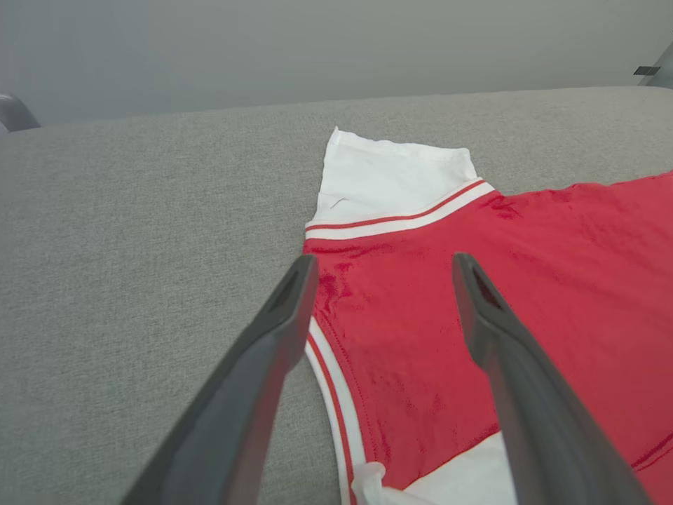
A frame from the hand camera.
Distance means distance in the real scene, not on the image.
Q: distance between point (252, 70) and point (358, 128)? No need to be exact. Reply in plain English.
Going straight from point (252, 70) to point (358, 128) covers 0.31 meters.
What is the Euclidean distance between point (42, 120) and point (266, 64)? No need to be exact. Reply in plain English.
The distance separating point (42, 120) and point (266, 64) is roughly 0.38 meters.
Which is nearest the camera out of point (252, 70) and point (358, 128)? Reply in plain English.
For point (252, 70) versus point (358, 128), closer to the camera is point (358, 128).
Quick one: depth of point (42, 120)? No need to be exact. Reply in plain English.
From the look of it, point (42, 120) is 0.58 meters from the camera.
